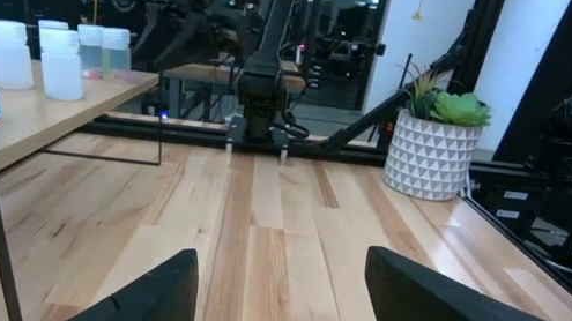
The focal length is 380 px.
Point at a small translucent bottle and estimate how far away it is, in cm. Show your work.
Pixel: (117, 36)
Edges: (115, 27), (117, 77)
Size in pixels = sqrt((117 - 115)^2 + (77 - 27)^2) = 50 px
True size: about 5.8 cm
Distance = focal length * true size / size in pixels = 380 * 5.8 / 50 = 44.1 cm
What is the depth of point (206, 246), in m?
0.422
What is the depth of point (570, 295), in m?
0.410
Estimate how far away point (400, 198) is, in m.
0.615
